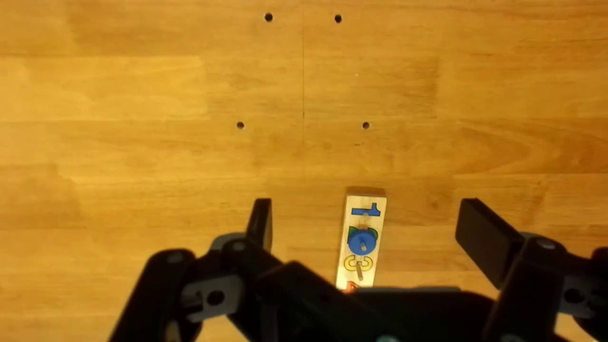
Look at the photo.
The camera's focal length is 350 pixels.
From the camera, how far is pixel [47, 326]? Tell me briefly.
Answer:
Roughly 54.7 centimetres.
Q: distance between the holder at pixel [350, 221] and the small round blue disc at pixel [362, 242]? Tell me briefly.
Answer:
Somewhere around 3.3 centimetres.
depth of the holder at pixel [350, 221]
Tell me briefly.
Answer:
About 47.5 centimetres from the camera.
